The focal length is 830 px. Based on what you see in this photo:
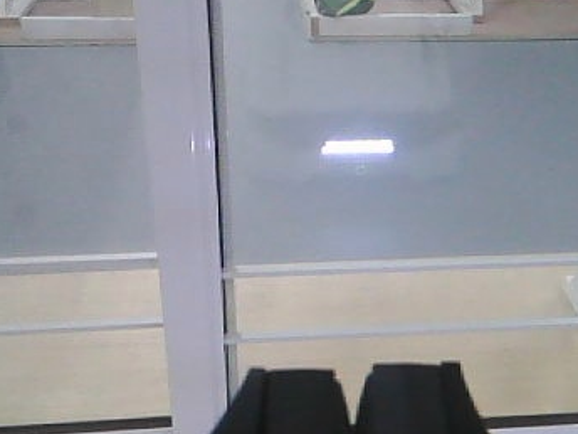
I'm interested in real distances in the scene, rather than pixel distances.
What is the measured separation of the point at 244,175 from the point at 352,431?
89.6 centimetres

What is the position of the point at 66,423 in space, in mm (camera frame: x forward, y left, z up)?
(1208, 312, -292)

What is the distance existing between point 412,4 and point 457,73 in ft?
0.329

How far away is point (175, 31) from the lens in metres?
0.901

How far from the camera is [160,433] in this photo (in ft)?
3.956

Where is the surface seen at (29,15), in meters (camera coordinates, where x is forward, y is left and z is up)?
(0.908, 0.273, 0.213)

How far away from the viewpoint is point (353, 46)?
3.057 feet

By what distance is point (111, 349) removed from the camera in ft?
3.756

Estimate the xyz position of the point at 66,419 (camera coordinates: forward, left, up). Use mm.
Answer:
(1204, 311, -286)

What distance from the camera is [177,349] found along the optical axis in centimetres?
110.1

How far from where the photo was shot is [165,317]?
107.8 centimetres

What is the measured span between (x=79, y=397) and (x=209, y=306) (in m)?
0.258

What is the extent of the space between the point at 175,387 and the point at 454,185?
18.09 inches

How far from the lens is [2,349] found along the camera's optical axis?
3.745ft

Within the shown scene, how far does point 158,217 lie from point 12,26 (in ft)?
0.868

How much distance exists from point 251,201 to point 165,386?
33.0 centimetres

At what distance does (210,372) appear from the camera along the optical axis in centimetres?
112.3

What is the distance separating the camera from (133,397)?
1.191 m
